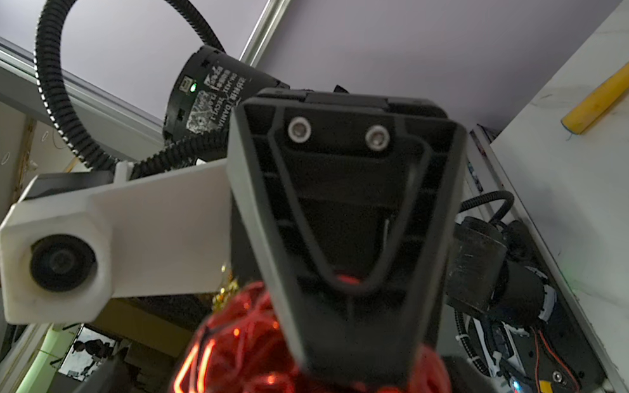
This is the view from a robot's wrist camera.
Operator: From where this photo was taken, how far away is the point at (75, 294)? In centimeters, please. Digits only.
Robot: 14.6
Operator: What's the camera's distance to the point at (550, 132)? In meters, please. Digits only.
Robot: 0.593
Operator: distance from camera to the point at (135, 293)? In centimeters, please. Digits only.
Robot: 16.1
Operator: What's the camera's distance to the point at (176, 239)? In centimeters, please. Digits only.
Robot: 15.7
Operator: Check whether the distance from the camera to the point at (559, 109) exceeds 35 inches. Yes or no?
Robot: no
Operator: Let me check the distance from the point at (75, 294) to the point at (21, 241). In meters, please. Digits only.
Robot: 0.024
